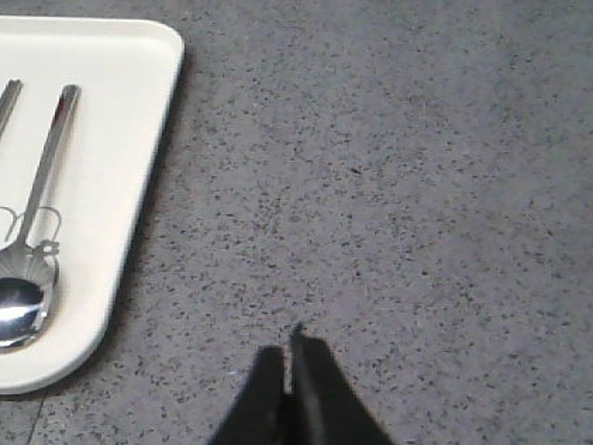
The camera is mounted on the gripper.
Which one is more distant from the lens: the point at [169, 76] or the point at [141, 258]? Reply in plain English.
Between the point at [169, 76] and the point at [141, 258], the more distant from the lens is the point at [169, 76].
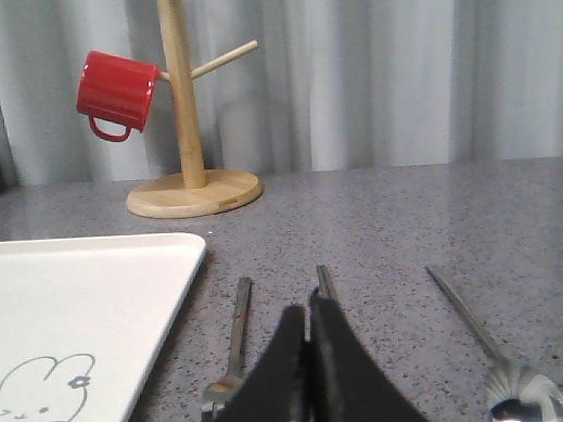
Which one is more distant from the lens: the point at [419, 226] or the point at [45, 28]? Reply in plain English.
Between the point at [419, 226] and the point at [45, 28], the more distant from the lens is the point at [45, 28].
